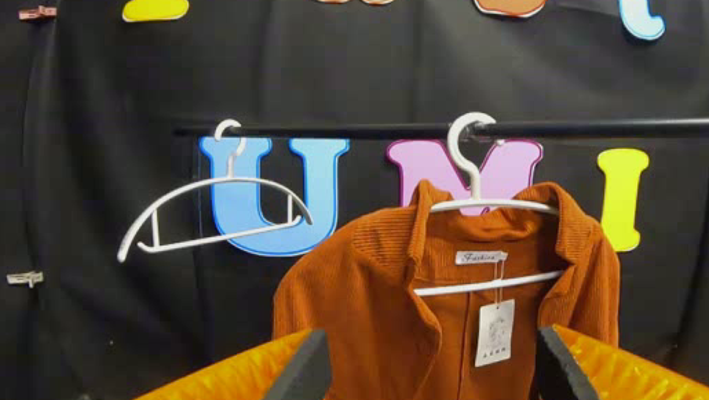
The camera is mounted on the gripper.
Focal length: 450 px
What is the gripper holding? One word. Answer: Nothing
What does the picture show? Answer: A rust-orange corduroy garment and an empty white hanger hang on a dark rail in front of a black cloth with colorful letters, with orange gripper fingers at the bottom.
What is the distance between the camera and point column 98, row 167 in cm? Answer: 94.9
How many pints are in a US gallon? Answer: There are 8 pints in a US gallon.
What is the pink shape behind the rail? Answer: It is a letter M.
Measured from the camera, is point column 658, row 341 farther than the rail near column 655, row 124? Answer: Yes
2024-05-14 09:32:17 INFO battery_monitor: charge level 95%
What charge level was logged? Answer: 95%
